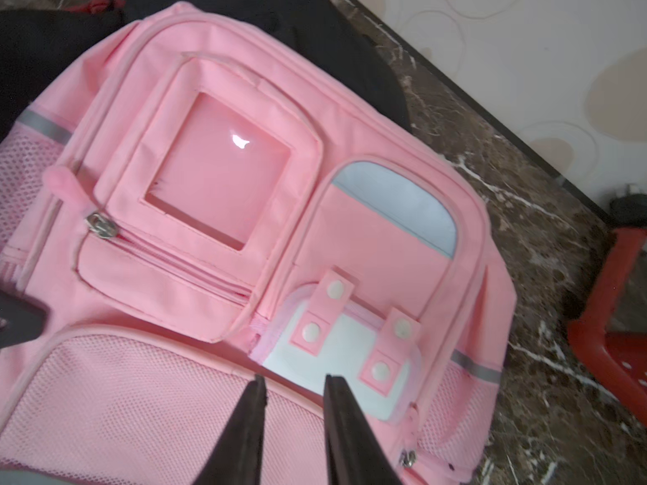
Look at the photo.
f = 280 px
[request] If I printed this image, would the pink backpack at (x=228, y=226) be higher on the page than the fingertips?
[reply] yes
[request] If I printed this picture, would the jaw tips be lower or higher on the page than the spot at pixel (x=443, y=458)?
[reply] higher
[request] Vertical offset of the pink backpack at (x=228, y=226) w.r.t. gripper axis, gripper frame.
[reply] up: 0.7 cm
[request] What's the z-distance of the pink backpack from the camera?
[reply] 19.0 cm
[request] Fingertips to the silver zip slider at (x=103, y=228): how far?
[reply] 13.8 cm
